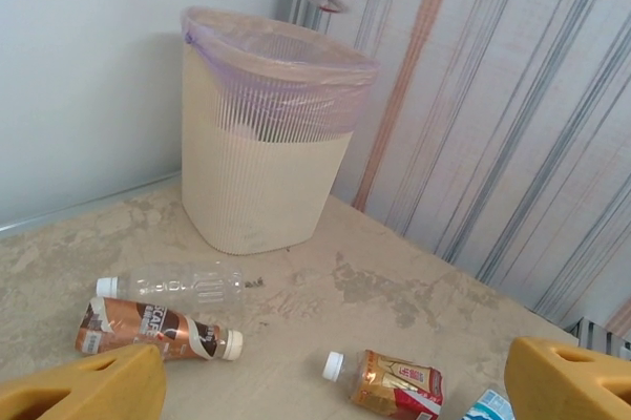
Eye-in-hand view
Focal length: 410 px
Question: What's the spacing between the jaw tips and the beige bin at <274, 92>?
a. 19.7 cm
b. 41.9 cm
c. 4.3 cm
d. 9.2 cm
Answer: b. 41.9 cm

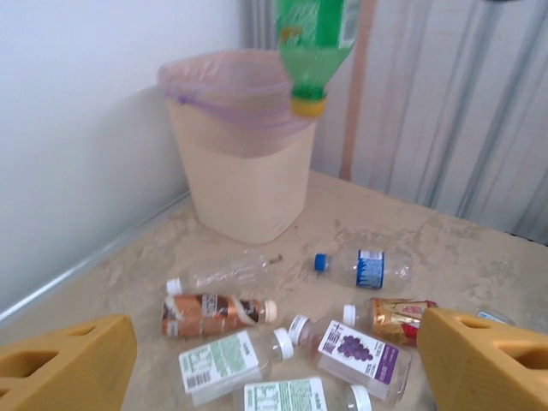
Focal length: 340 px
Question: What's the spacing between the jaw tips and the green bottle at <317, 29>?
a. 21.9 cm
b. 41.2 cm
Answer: a. 21.9 cm

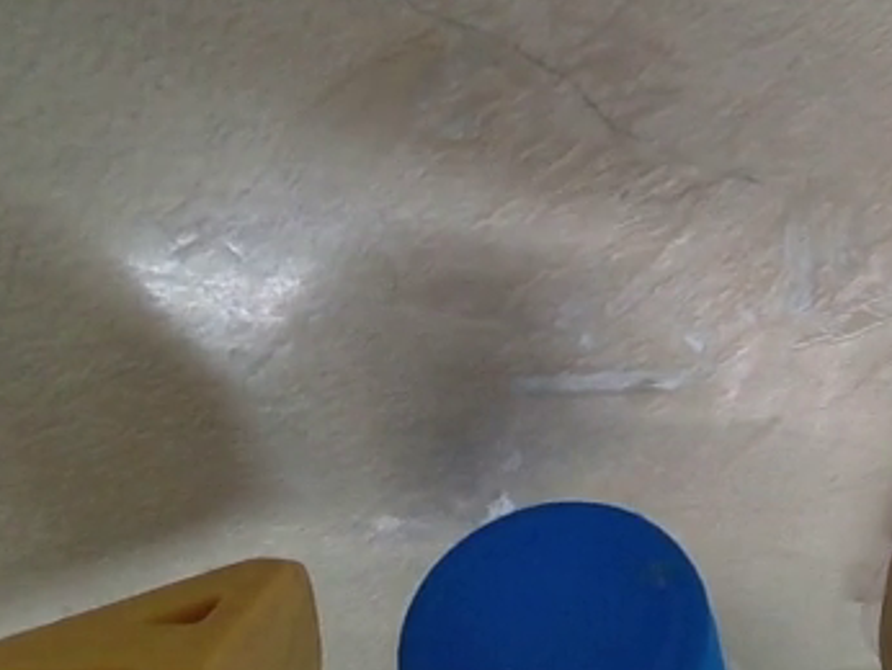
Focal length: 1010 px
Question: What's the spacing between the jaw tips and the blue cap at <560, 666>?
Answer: 0.8 cm

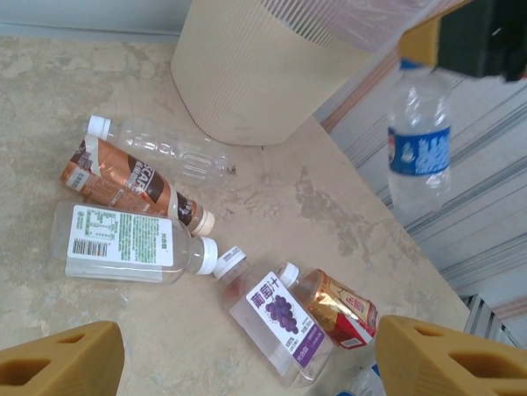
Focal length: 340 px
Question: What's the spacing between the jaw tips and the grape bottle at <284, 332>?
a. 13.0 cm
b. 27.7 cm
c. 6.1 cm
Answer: b. 27.7 cm

